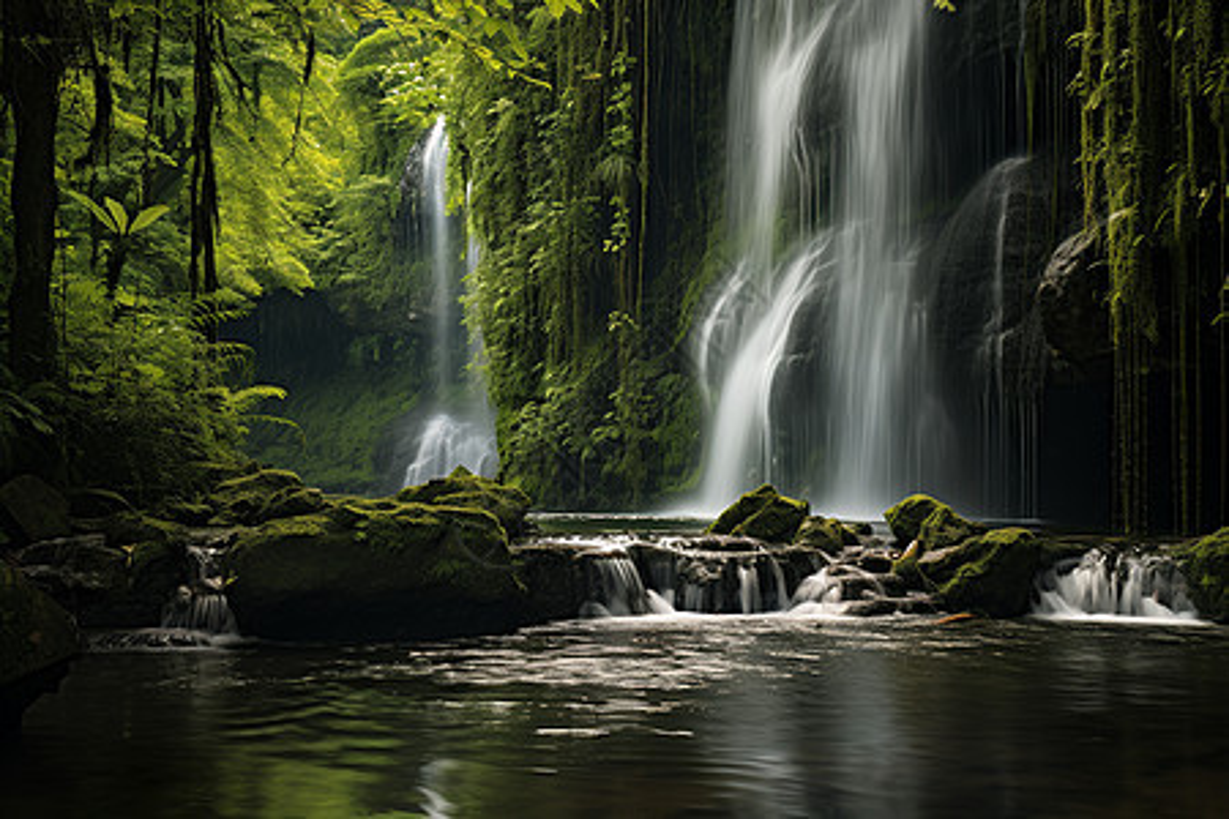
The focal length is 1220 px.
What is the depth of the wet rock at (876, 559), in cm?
1165.6
